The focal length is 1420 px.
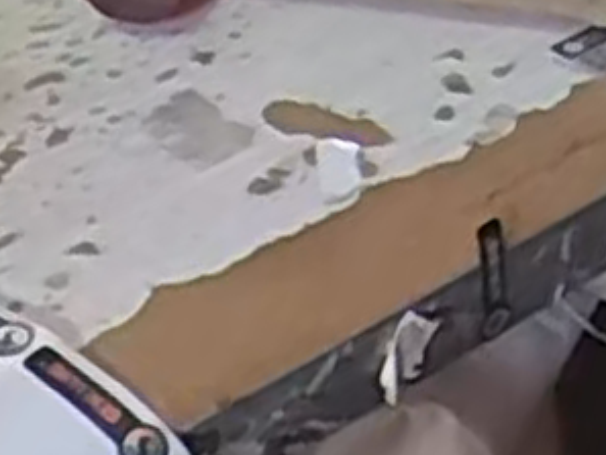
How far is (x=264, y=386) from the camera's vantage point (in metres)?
0.458

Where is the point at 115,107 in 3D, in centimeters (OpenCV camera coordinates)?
(-7.6, -4.9, 57.4)

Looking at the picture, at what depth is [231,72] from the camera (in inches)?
22.94

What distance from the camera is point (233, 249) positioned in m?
0.496

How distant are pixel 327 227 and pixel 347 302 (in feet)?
0.113

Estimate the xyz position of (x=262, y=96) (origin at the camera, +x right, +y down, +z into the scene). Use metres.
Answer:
(-0.016, -0.052, 0.570)

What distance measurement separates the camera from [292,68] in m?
0.578

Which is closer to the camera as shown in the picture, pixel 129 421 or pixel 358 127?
pixel 129 421

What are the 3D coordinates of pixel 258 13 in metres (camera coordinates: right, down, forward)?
(-0.020, -0.094, 0.621)

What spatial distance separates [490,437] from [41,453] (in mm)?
626

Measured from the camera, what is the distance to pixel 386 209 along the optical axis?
511mm

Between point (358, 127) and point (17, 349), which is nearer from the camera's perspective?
point (17, 349)

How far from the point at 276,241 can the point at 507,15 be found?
0.560 ft

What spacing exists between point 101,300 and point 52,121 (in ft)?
0.380

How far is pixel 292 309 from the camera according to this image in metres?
0.476

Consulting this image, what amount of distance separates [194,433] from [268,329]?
1.73 inches

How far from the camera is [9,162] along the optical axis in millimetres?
544

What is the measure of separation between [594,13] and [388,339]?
184mm

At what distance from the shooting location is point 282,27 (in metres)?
0.609

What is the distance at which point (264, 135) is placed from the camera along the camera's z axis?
547 mm
